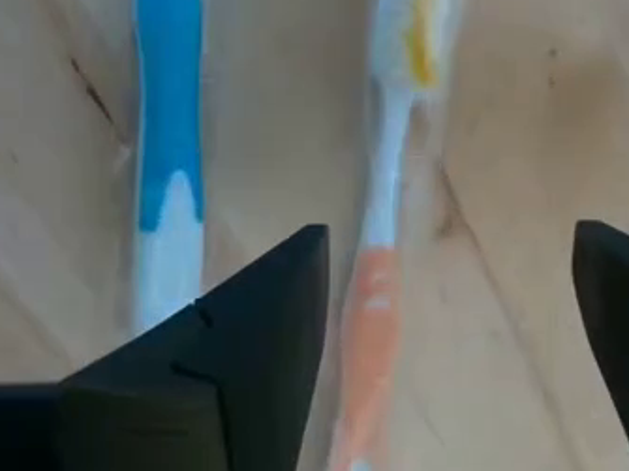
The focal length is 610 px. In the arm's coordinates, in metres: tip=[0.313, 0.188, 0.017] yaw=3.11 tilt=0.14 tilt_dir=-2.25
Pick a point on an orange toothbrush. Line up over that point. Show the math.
Orange toothbrush: at (380, 224)
Going straight down, the gripper lands at: (444, 205)
Offset right in the image: about -0.014 m
Offset up in the image: about -0.003 m
Image right, in the arm's axes = (cos(yaw), sin(yaw)) = (cos(3.11), sin(3.11)) = (-1.000, 0.032)
Image up, in the arm's axes = (-sin(yaw), cos(yaw)) = (-0.032, -1.000)
Move = offset right * image right + offset up * image up = -0.014 * (-1.000, 0.032) + (-0.003) * (-0.032, -1.000) = (0.014, 0.003) m
New position = tip + move = (0.313, 0.188) + (0.014, 0.003) = (0.327, 0.191) m
Length of the move = sqrt(0.014^2 + 0.003^2) = 0.014 m
Lined up already (within 0.02 m)? 0.014 < 0.02, so yes
